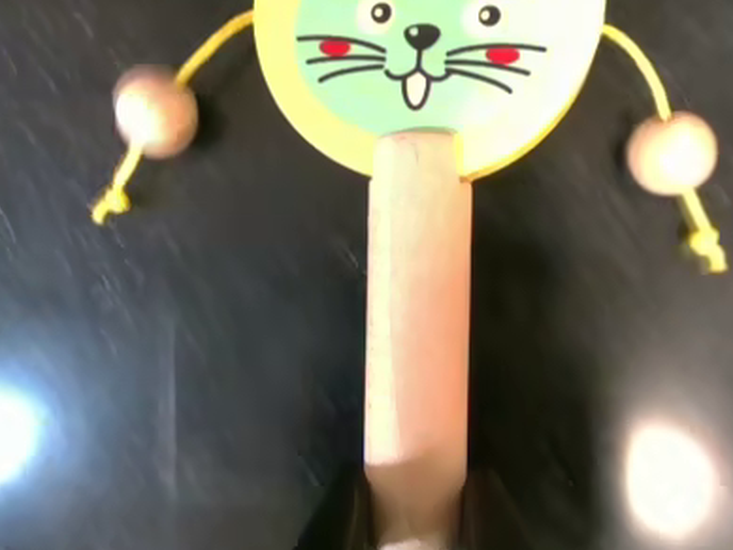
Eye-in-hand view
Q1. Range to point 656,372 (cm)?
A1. 9.3 centimetres.

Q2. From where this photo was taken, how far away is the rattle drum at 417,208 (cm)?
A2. 8.8 centimetres.

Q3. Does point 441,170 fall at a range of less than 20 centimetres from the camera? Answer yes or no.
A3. Yes.

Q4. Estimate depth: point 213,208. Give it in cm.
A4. 10.3 centimetres.

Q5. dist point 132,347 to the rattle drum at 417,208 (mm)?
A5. 54 millimetres.

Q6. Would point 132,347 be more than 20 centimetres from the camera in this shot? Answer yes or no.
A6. No.

